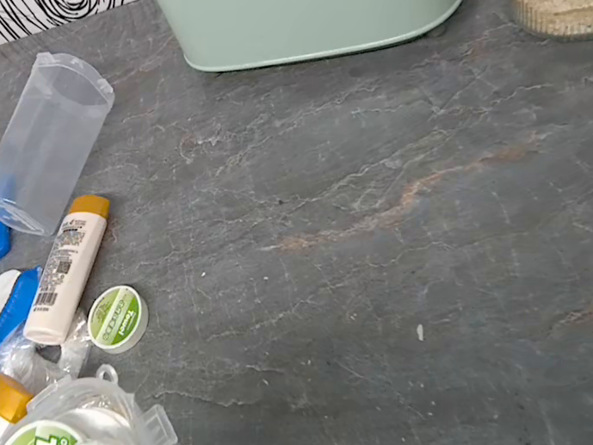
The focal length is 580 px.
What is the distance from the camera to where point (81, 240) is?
0.430 metres

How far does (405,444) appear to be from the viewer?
324 millimetres

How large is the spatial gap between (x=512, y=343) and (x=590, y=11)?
0.200m

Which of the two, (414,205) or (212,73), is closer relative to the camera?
(414,205)

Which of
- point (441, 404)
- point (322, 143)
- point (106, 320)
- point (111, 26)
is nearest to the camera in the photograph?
point (441, 404)

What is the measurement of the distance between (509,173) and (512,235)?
4.0 cm

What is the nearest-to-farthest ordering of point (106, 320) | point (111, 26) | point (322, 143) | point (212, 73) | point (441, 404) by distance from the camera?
point (441, 404)
point (106, 320)
point (322, 143)
point (212, 73)
point (111, 26)

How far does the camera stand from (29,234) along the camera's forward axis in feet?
1.585

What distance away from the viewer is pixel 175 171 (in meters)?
0.473

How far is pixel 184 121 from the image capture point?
503 millimetres

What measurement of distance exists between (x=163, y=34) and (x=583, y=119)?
37.6 centimetres

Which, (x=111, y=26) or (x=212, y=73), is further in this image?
(x=111, y=26)

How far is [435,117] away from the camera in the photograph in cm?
42.7

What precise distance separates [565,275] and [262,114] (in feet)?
0.767

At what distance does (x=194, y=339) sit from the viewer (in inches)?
15.14

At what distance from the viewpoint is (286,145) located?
0.454m

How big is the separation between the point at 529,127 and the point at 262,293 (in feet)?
0.618

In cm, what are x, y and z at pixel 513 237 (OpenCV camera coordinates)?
(11.4, 0.6, 36.9)

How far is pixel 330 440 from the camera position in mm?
333

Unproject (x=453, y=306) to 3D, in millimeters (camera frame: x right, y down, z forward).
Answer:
(80, 42, 356)

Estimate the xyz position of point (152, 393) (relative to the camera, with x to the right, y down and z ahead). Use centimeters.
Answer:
(-9.5, 10.5, 37.2)

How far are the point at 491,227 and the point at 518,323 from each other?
0.183ft
